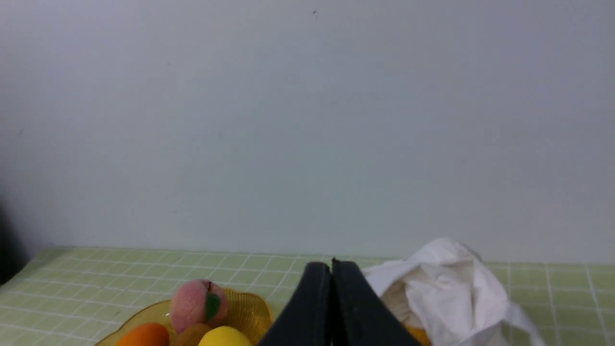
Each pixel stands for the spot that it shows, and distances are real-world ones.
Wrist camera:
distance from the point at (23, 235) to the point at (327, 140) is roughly 64.5 cm
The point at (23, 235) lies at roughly 82.9 cm from the camera.
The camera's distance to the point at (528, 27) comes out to 43.9 cm.
